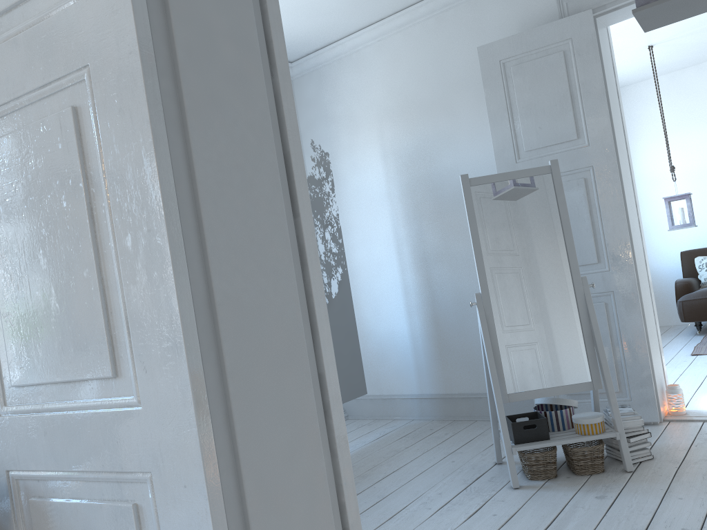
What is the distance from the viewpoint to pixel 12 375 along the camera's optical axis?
1226 mm

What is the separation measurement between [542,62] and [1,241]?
317cm

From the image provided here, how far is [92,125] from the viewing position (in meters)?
1.08

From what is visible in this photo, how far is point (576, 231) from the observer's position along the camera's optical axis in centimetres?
353

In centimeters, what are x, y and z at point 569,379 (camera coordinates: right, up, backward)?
(104, -50, -294)

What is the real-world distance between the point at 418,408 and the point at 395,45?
102 inches

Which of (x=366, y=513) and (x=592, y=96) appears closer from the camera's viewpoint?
(x=366, y=513)

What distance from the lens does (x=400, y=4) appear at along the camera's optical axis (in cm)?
404

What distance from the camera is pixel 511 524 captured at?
2.43m

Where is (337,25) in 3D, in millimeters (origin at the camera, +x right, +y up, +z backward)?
(-112, 1724, -4214)

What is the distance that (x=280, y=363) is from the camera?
1168mm

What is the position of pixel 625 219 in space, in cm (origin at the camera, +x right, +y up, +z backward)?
(151, 32, -340)

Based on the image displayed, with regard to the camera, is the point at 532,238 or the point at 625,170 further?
the point at 625,170

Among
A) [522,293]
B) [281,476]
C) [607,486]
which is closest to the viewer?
[281,476]

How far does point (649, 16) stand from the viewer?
1884mm

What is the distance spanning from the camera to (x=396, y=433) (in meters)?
4.13

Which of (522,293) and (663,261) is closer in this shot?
(522,293)

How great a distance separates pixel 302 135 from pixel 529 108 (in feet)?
6.33

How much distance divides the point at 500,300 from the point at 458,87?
67.6 inches

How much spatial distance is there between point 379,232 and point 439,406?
1323 mm

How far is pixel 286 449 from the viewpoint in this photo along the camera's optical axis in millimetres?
1152

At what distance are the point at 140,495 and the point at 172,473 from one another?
0.34 feet

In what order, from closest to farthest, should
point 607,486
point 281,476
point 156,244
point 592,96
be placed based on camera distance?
point 156,244, point 281,476, point 607,486, point 592,96
